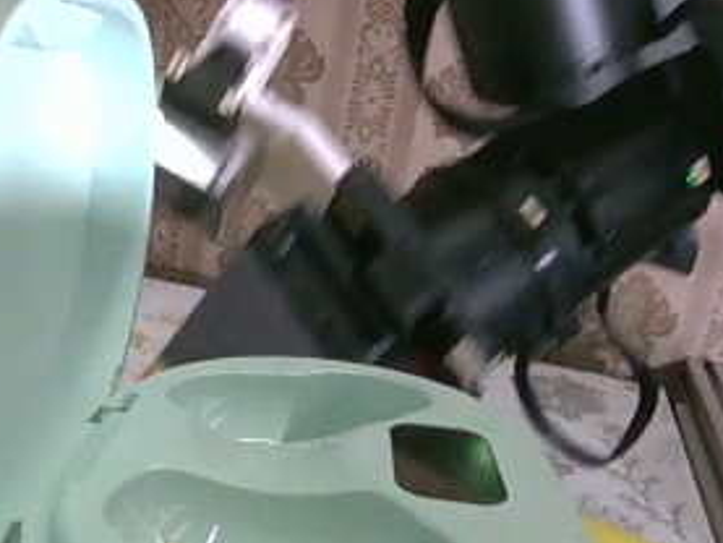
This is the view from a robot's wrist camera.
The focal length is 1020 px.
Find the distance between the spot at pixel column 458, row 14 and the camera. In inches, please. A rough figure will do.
11 in

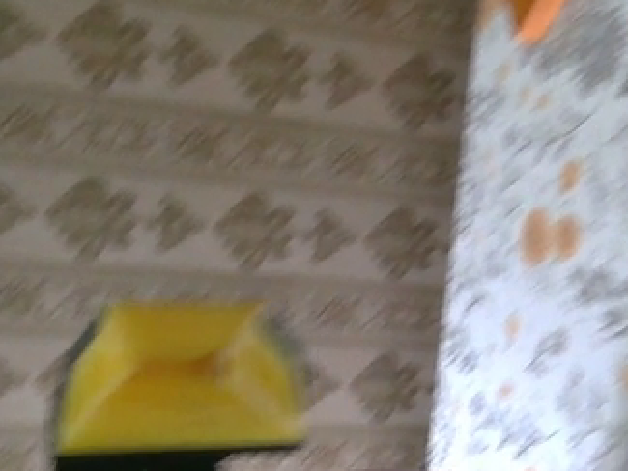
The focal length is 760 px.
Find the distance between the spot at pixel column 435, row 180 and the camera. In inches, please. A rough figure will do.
28 in

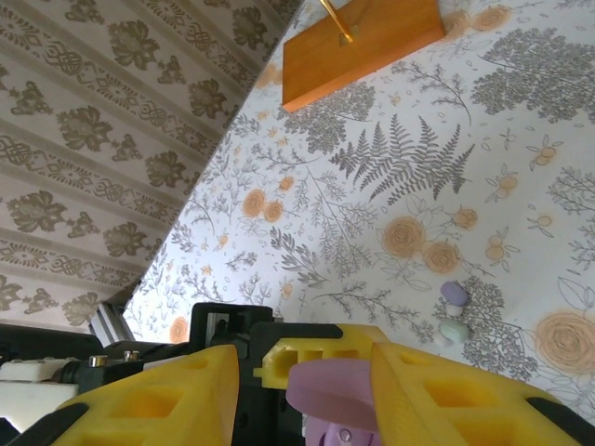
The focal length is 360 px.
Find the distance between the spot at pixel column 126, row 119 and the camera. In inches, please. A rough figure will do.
22 in

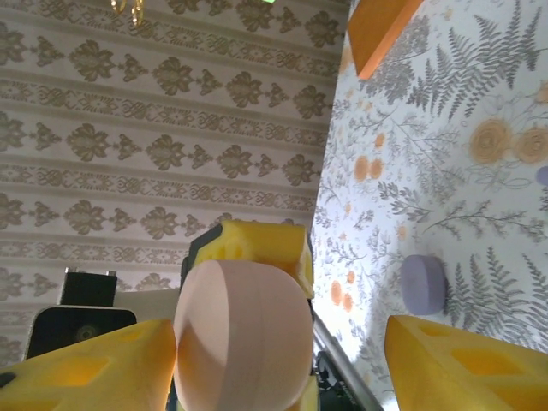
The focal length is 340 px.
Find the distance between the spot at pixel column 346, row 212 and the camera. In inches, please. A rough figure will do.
21 in

